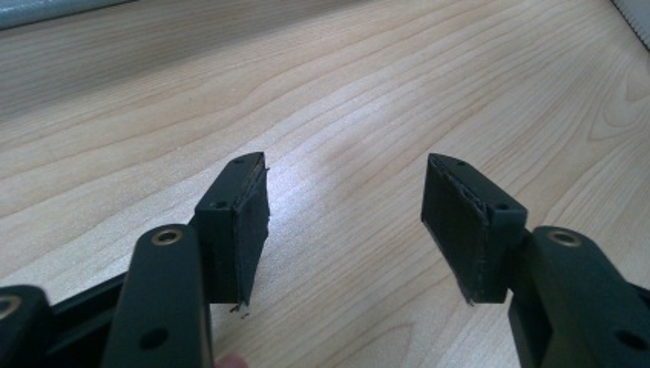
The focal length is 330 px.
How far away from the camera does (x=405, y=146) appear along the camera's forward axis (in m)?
0.171

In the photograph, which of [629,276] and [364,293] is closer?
[364,293]

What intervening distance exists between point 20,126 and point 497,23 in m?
0.287

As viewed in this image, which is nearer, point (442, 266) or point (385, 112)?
point (442, 266)

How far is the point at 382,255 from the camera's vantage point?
0.142 metres

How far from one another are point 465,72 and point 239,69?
0.139 m

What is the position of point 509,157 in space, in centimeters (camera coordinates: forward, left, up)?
(18.7, -10.4, 1.5)

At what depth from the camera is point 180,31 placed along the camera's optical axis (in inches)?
6.47

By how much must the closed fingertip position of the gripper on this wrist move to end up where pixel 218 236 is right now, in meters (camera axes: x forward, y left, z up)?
(-0.032, 0.029, -0.017)

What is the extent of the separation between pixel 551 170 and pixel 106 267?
0.223 m

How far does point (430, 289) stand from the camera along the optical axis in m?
0.141

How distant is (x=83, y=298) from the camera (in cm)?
6.5

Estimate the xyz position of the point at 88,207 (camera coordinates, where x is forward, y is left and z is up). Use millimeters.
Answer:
(120, 86, -9)

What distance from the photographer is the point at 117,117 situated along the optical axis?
0.450ft

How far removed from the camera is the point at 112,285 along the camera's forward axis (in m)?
0.069

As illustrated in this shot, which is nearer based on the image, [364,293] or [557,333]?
[557,333]

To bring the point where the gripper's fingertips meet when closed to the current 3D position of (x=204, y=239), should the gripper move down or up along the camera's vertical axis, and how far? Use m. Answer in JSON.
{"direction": "down", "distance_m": 0.017}

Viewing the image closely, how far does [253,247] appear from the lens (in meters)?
0.091

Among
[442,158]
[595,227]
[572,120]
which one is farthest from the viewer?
[572,120]

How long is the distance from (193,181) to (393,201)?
0.088 meters

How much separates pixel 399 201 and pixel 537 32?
0.204 metres

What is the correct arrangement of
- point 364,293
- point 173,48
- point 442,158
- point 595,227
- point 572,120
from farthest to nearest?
point 572,120 → point 595,227 → point 173,48 → point 364,293 → point 442,158

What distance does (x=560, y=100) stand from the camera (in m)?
0.224

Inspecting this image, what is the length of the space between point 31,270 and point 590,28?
0.397 meters

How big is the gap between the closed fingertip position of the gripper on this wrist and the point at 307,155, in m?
0.048

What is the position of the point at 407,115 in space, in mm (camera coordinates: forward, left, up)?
(180, -44, 37)

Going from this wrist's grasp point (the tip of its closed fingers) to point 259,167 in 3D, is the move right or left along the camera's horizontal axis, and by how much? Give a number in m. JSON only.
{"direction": "left", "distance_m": 0.024}
